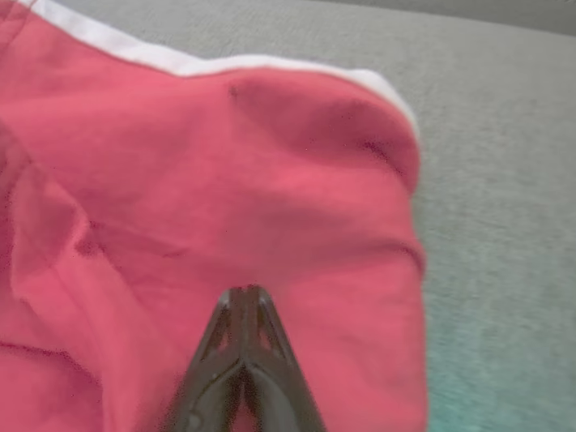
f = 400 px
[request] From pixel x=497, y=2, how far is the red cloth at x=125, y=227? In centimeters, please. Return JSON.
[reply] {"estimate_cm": 37.0}
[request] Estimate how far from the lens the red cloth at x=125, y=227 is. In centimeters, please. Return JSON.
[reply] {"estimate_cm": 10.1}
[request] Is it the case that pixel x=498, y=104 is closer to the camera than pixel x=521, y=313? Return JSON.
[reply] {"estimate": false}
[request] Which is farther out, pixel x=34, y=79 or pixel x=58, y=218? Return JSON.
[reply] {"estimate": "pixel x=34, y=79"}
